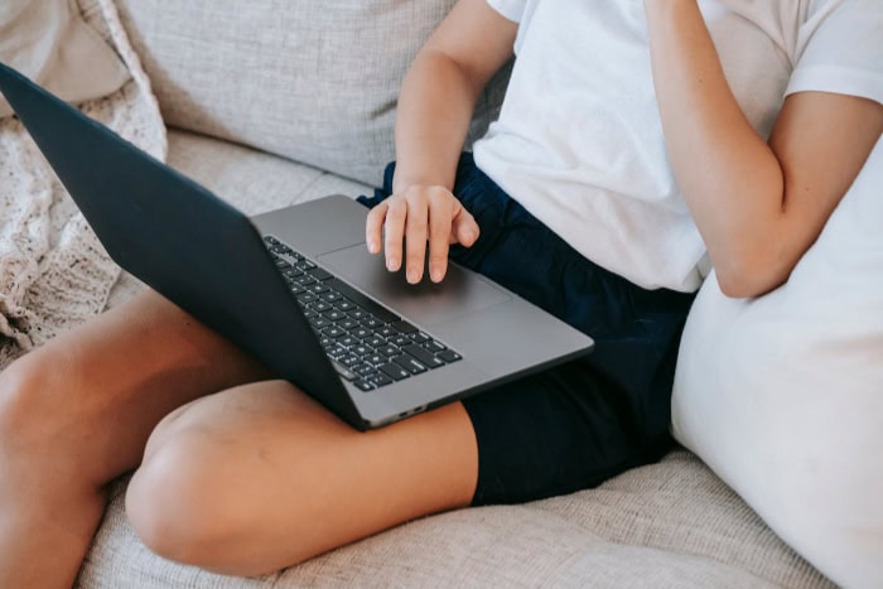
At what distance from the camera does the laptop key located at (363, 300) appear?
1. 3.5 metres
2. 1.6 metres
3. 7.8 metres
4. 17.0 metres
Answer: 2.
Which is farther out, the spot at (395, 27) or the navy blue shorts?
1. the spot at (395, 27)
2. the navy blue shorts
Answer: 1.
Which is closer to the camera if you compare the spot at (352, 143) and the spot at (474, 256)?
1. the spot at (352, 143)
2. the spot at (474, 256)
Answer: 2.
Need depth of the laptop keyboard from the camera.
1. 14.6 metres
2. 6.9 metres
3. 1.6 metres
4. 3.3 metres
Answer: 3.
I want to know how far the spot at (534, 61) is from the camera.
1. 1.8 metres
2. 1.1 metres
Answer: 1.
